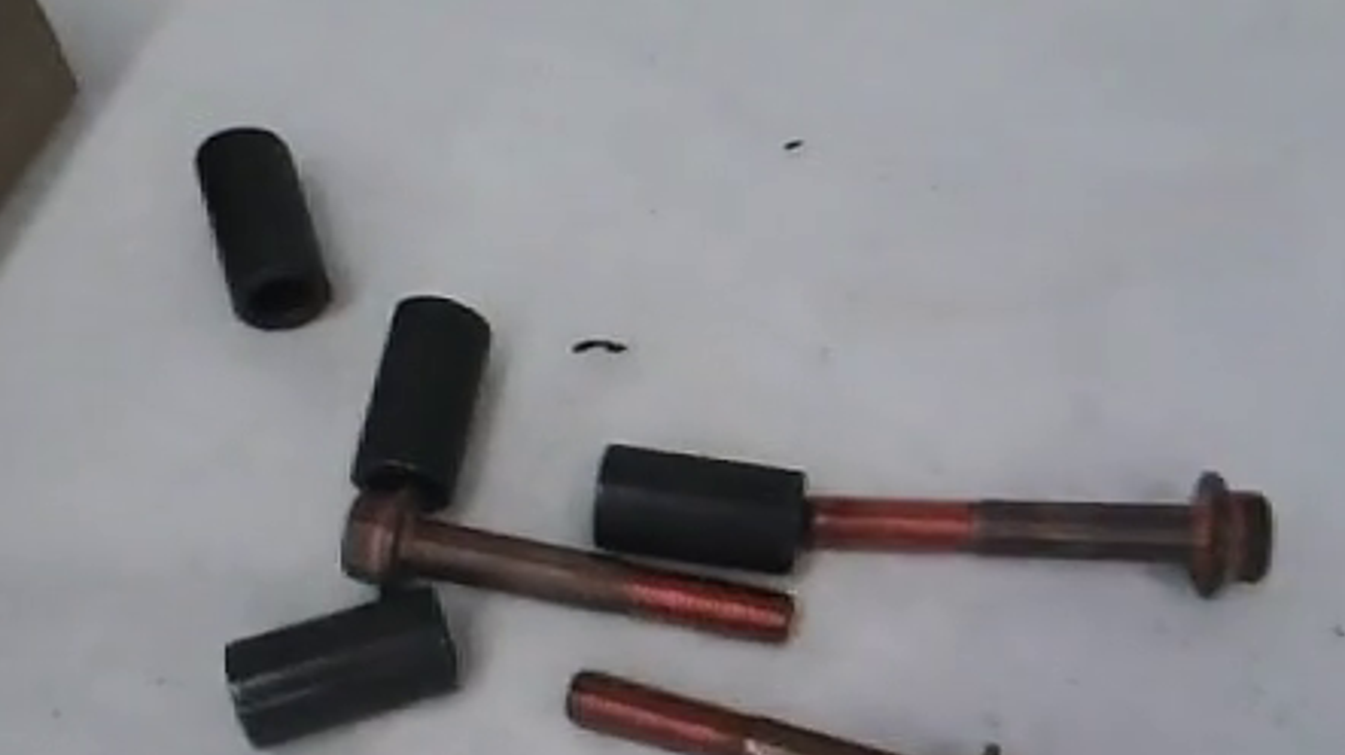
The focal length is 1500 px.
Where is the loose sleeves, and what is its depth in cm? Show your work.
Position in the image: (336, 665)
Endpoints: (234, 697), (452, 630)
Size in the image = sqrt((452 - 234)^2 + (697 - 630)^2) = 228 px
Physical size: about 3.4 cm
Distance from the camera = focal length * physical size / size in the image = 1500 * 3.4 / 228 = 22.4 cm
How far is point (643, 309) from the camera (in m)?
0.274
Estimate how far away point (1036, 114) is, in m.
0.290
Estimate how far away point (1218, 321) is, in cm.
27.1
